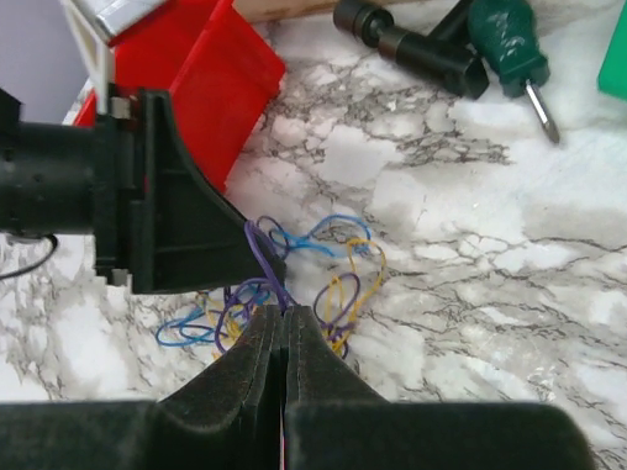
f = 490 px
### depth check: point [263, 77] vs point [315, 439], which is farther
point [263, 77]

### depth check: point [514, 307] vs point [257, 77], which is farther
point [257, 77]

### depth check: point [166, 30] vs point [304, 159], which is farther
point [166, 30]

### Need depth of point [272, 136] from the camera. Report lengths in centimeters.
roughly 37.1 centimeters

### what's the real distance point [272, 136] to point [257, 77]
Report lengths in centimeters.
roughly 4.5 centimeters

